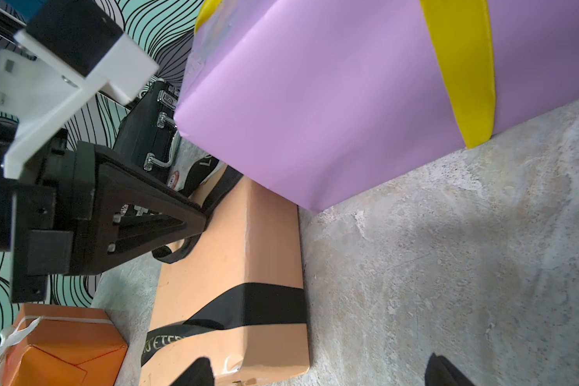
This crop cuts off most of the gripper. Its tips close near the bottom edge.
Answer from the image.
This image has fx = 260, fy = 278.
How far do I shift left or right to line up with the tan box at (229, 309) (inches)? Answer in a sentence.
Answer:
The left/right displacement of the tan box at (229, 309) relative to the tool tip is 2.3 in to the left.
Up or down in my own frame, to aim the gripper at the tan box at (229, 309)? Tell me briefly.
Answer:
Move down.
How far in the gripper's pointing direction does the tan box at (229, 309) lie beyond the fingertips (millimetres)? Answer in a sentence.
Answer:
The remaining forward travel before the fingers are even with the tan box at (229, 309) is 70 mm.
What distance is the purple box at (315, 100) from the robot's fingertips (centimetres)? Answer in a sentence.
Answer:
The distance from the fingertips to the purple box at (315, 100) is 11.5 cm.
